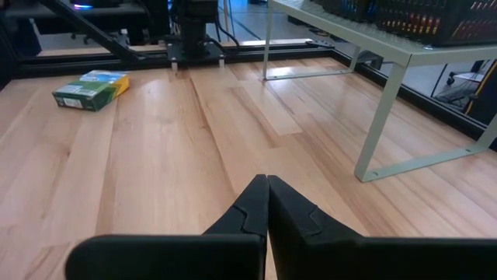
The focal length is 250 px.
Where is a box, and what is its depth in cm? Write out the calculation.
Position in the image: (90, 92)
Edge pixels: (64, 107), (125, 74)
Size in pixels = √((125 − 64)² + (107 − 74)²) = 69 px
Physical size ≈ 11.3 cm
Distance = focal length × physical size ÷ size in pixels = 250 × 11.3 ÷ 69 = 40.9 cm
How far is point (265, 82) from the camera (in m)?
0.527
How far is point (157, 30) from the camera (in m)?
0.834
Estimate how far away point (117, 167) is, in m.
0.302
